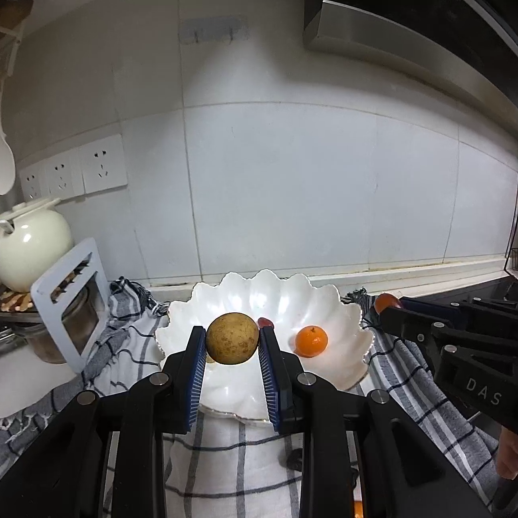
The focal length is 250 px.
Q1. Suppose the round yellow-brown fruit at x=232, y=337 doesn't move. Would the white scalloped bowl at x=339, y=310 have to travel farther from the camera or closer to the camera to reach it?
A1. closer

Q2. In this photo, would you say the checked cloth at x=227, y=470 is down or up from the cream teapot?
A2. down

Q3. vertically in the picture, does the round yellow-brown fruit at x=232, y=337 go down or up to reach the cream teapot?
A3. up

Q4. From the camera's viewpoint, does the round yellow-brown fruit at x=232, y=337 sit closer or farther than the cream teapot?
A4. closer

